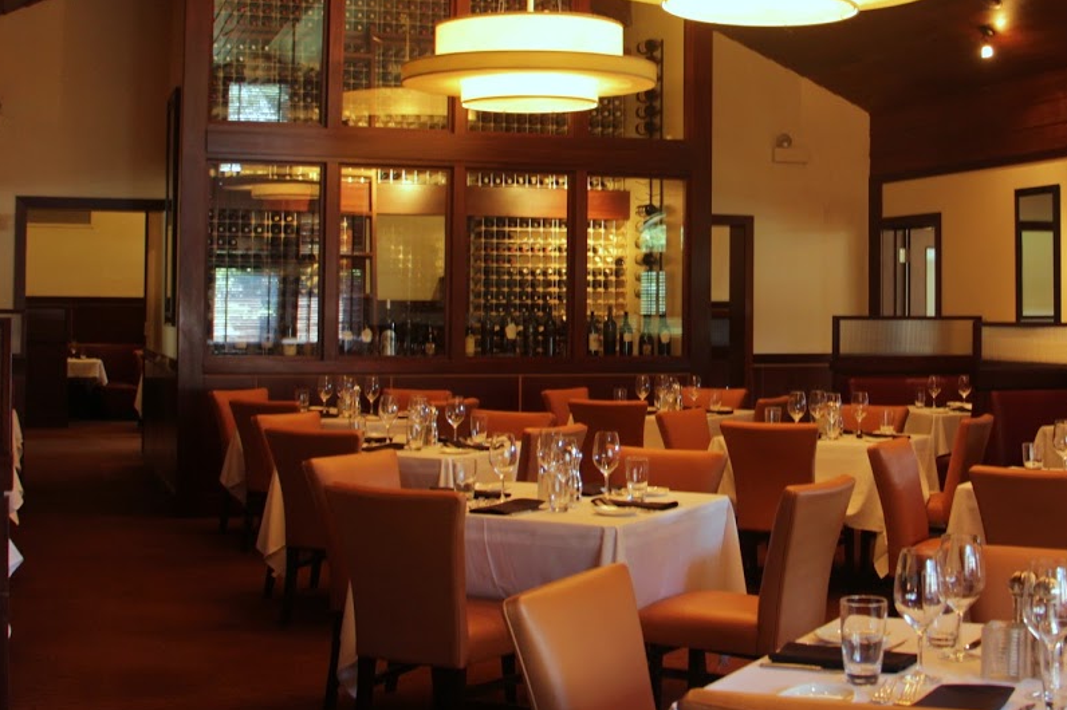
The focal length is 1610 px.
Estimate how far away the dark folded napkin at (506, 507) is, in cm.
545.1
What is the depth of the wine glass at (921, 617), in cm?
308.8
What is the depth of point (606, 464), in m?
5.70
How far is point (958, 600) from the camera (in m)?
3.09
